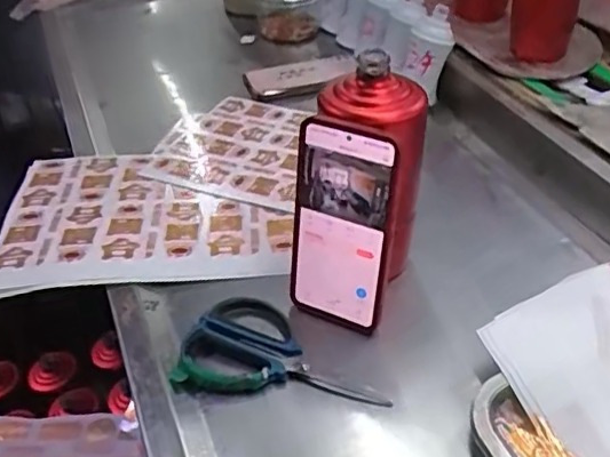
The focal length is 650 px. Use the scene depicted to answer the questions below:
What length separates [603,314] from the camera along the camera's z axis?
0.493 meters

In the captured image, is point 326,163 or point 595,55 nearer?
point 326,163

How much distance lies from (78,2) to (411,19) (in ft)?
2.095

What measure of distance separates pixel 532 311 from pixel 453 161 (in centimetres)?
25.5

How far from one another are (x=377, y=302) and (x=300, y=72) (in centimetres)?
50.5

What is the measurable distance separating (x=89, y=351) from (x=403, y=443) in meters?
0.769

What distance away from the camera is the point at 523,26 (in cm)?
84.9

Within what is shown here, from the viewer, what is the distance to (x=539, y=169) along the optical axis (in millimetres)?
752

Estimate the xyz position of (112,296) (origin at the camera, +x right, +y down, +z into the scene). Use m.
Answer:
(-0.165, 0.059, 0.572)

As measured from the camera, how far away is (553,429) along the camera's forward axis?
43.9 centimetres

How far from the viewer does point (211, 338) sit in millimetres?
522

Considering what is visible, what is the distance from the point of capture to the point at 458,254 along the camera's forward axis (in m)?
0.611

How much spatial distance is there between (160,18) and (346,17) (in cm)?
30.8

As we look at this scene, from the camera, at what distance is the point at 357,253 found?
1.659 feet

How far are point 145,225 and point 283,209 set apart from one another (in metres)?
0.136

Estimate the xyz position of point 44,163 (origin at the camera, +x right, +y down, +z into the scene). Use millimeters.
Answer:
(-288, -71, 737)

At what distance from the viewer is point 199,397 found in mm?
484

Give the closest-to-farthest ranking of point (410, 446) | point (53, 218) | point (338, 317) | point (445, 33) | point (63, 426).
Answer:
point (410, 446)
point (338, 317)
point (53, 218)
point (445, 33)
point (63, 426)

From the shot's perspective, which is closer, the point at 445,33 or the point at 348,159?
the point at 348,159

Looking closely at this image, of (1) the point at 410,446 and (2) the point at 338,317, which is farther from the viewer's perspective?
(2) the point at 338,317

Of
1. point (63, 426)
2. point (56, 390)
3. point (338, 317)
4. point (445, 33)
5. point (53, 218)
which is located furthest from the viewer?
point (56, 390)

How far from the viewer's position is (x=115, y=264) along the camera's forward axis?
600 mm

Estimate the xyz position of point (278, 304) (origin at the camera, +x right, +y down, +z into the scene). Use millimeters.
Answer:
(-22, 65, 557)
